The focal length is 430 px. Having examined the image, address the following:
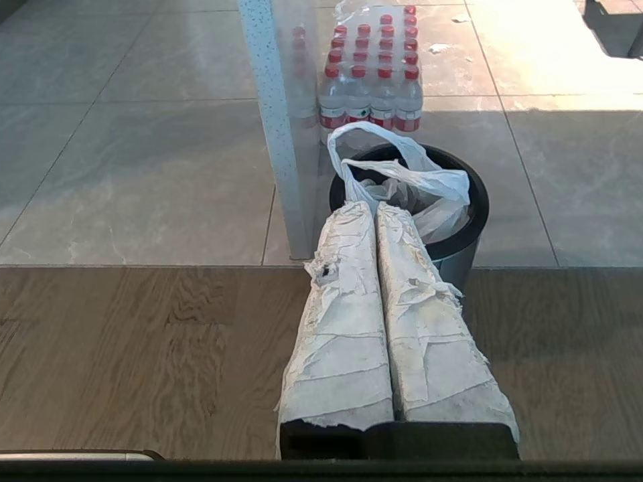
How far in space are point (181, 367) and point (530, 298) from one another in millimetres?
691

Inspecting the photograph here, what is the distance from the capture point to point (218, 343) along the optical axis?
827 mm

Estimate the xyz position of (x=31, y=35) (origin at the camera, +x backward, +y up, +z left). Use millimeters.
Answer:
(-1698, 797, 1124)

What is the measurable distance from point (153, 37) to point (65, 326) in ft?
3.969

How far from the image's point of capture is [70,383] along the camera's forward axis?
2.612 ft

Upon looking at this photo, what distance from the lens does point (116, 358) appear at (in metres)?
0.822

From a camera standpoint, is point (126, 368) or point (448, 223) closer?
point (448, 223)

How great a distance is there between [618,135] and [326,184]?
813 millimetres

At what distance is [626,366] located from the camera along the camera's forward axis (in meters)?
0.757

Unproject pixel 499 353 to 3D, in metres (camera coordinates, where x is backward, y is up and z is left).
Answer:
(-0.783, -0.207, -0.328)

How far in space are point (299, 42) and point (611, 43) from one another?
1288mm

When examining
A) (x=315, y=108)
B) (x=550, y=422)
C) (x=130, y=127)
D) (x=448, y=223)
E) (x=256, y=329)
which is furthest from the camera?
(x=130, y=127)

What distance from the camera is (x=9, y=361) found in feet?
2.725

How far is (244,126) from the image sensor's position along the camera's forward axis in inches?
49.07

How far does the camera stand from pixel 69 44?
1.635 metres

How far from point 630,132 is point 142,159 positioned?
133.7 centimetres

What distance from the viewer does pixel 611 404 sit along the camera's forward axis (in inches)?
28.25

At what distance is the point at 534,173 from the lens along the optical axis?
1069 millimetres

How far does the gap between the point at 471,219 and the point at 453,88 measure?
0.920m

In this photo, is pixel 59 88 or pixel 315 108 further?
pixel 59 88

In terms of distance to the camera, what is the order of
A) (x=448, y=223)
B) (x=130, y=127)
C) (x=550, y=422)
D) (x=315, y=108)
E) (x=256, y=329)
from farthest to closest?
(x=130, y=127)
(x=315, y=108)
(x=256, y=329)
(x=550, y=422)
(x=448, y=223)

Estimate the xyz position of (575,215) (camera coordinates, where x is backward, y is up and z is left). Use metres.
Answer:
(-0.978, 0.058, -0.586)

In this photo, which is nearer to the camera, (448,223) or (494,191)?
(448,223)
